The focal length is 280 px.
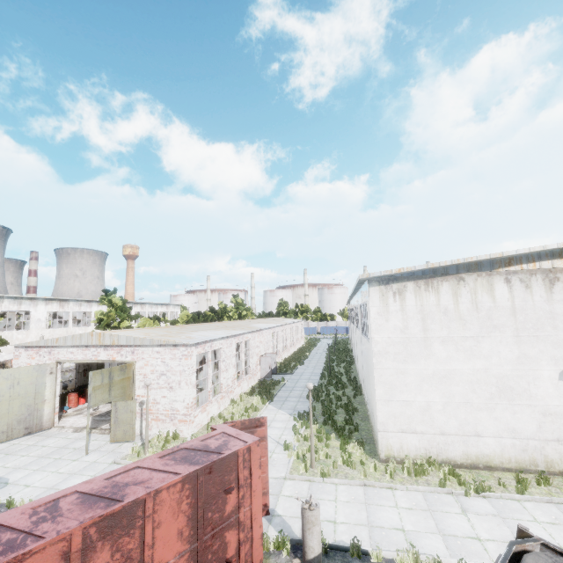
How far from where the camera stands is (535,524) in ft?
27.6

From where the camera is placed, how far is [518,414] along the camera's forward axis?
1125 centimetres

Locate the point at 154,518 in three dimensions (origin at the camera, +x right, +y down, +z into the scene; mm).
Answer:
(-2487, 4639, 5508)

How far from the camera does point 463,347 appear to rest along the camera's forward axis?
1191cm

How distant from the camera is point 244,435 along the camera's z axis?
784 cm

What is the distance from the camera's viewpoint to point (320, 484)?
10.7 m

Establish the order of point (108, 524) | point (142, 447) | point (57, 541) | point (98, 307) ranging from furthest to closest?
1. point (98, 307)
2. point (142, 447)
3. point (108, 524)
4. point (57, 541)

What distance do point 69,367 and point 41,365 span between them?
28384mm

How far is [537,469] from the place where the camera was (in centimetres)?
1093

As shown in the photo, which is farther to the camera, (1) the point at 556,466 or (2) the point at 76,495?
(1) the point at 556,466

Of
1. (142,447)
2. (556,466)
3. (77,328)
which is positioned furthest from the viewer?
(77,328)

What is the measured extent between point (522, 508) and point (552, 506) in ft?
3.21

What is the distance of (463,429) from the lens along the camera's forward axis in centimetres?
1159

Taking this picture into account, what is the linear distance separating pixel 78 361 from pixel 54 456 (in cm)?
532

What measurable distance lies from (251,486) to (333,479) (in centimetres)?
501

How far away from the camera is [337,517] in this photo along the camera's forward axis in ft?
29.3

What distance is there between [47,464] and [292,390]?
16166 millimetres

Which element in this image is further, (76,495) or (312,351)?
(312,351)

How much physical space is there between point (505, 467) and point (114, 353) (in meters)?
19.9

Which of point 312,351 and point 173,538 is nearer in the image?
point 173,538

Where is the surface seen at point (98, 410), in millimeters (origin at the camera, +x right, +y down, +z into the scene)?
(-12989, 9171, 20031)

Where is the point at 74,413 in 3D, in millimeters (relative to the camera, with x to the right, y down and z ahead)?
(-14305, 9142, 19438)

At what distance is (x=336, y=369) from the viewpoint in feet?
105
